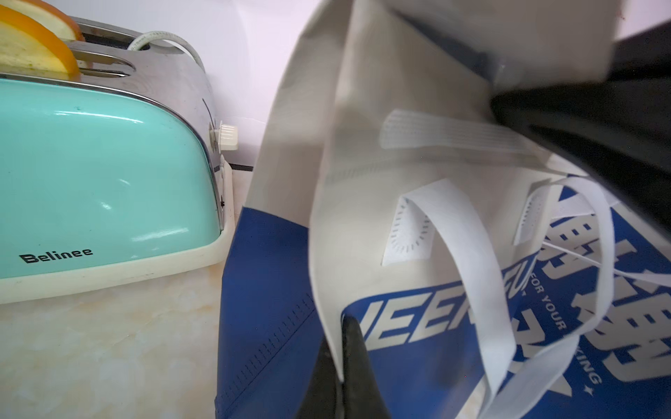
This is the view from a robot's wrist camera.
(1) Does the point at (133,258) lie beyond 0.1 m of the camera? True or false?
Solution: True.
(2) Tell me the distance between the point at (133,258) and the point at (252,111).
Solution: About 0.266 m.
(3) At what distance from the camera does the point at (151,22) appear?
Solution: About 0.310 m.
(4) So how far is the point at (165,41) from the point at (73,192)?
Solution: About 0.172 m.
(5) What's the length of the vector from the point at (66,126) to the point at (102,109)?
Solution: About 0.023 m.
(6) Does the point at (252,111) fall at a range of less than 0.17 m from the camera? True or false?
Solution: False.
